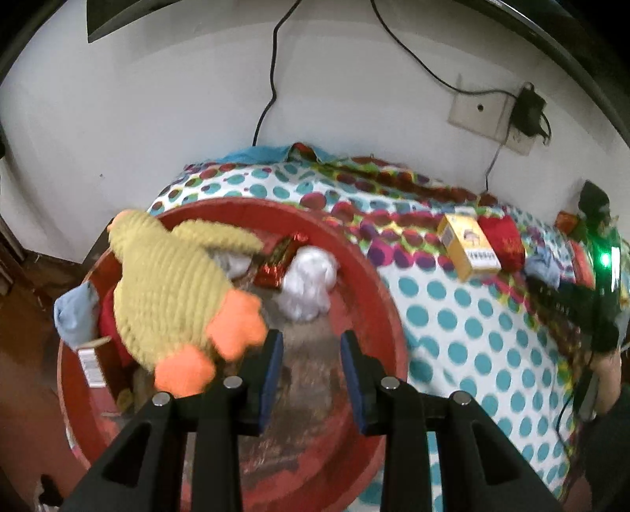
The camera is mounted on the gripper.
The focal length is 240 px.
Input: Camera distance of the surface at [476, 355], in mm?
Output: About 189 millimeters
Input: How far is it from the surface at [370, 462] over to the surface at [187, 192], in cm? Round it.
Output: About 35 centimeters
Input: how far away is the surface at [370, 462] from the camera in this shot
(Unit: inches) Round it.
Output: About 4 inches
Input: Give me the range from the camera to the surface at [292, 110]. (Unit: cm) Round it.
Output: About 30 centimeters
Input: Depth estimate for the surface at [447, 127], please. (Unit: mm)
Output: About 272 millimeters
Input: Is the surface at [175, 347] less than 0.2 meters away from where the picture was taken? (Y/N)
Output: Y
